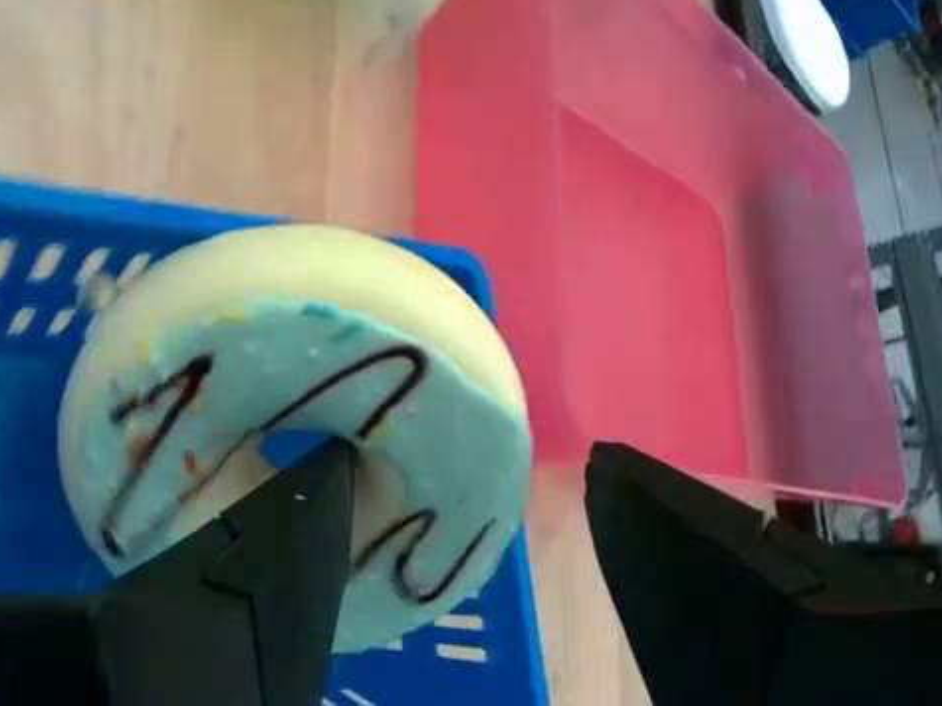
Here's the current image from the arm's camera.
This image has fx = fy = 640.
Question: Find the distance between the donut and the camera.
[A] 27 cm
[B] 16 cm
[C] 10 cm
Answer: [C]

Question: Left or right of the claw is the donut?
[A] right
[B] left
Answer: [B]

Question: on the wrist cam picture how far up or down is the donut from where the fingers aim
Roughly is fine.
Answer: 1 cm up

